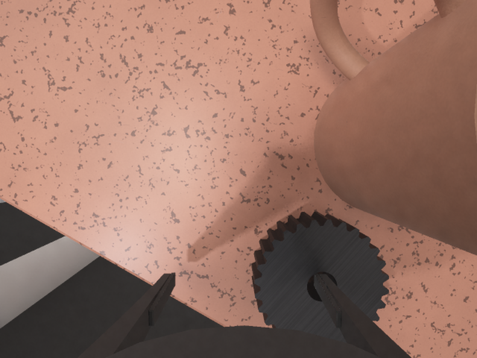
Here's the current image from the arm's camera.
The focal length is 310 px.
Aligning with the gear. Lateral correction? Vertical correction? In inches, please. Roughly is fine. 1 inch right; 0 inches up
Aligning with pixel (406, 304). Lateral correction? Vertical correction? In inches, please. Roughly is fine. 3 inches right; 1 inch down
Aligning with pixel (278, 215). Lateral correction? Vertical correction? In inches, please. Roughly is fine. 1 inch right; 1 inch up
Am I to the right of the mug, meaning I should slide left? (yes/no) no
